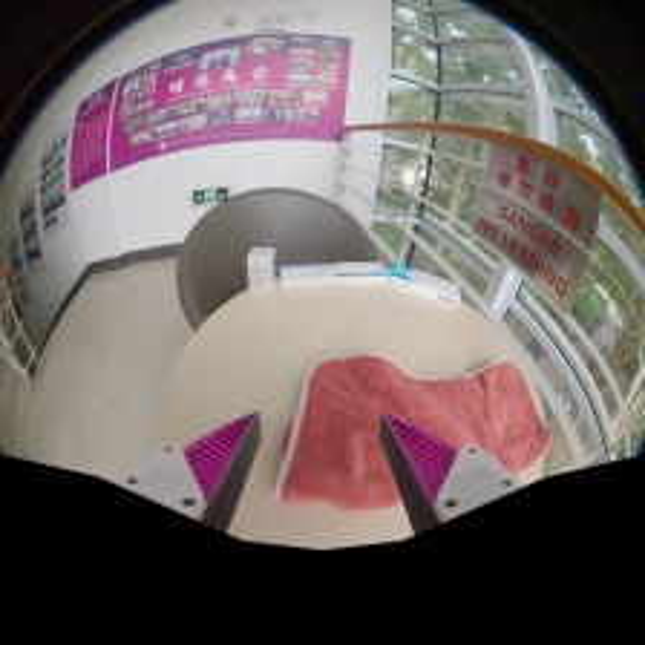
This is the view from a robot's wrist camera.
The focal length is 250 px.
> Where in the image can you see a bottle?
no bottle visible
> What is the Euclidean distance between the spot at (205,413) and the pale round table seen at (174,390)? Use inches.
2.4
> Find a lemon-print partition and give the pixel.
lemon-print partition not visible
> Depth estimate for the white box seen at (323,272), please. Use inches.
19.5
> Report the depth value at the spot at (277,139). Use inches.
64.7
